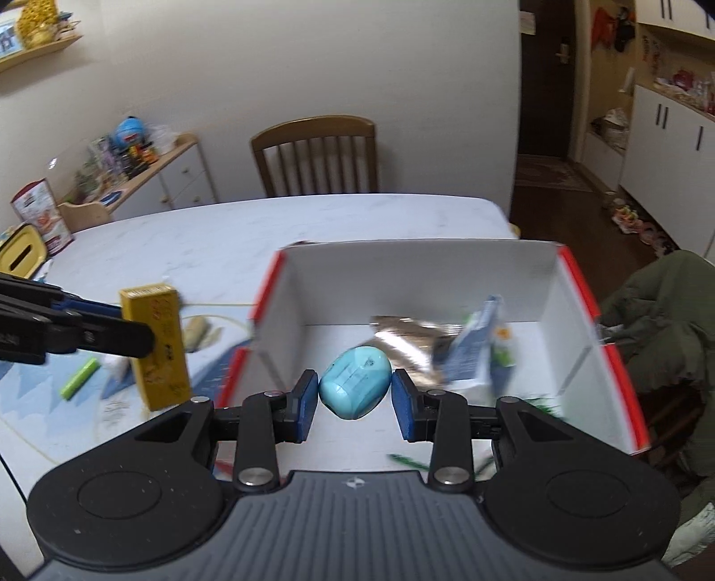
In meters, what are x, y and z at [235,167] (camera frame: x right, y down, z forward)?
(-0.502, -0.552, 1.282)

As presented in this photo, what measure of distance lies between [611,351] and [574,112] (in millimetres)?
3073

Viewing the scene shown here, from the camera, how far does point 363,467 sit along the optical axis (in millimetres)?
259

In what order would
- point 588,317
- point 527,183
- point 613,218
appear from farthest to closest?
point 527,183 > point 613,218 > point 588,317

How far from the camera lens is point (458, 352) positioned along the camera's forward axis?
29.8cm

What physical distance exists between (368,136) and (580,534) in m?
1.14

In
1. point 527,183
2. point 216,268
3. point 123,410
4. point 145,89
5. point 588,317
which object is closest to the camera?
point 588,317

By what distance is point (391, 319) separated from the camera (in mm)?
322

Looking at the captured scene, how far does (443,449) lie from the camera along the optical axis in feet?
0.22

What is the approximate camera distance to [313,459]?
0.27 metres

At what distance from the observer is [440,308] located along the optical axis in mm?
347

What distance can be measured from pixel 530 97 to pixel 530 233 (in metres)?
1.42

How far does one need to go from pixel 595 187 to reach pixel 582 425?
2.67m

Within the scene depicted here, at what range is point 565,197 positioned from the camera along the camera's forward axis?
1.98 meters

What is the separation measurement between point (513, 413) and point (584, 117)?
3100 millimetres

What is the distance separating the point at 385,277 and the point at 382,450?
0.537 feet

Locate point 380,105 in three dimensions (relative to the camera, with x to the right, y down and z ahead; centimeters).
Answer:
(9.5, -69.8, 106.8)

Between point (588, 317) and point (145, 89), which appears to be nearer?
point (588, 317)

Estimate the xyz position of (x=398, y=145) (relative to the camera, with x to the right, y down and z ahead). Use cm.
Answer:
(17.1, -58.0, 117.0)

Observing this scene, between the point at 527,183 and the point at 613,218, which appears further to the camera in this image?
the point at 527,183

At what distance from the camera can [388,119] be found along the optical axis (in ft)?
3.62

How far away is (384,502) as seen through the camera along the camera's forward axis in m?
0.05

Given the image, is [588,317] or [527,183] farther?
[527,183]
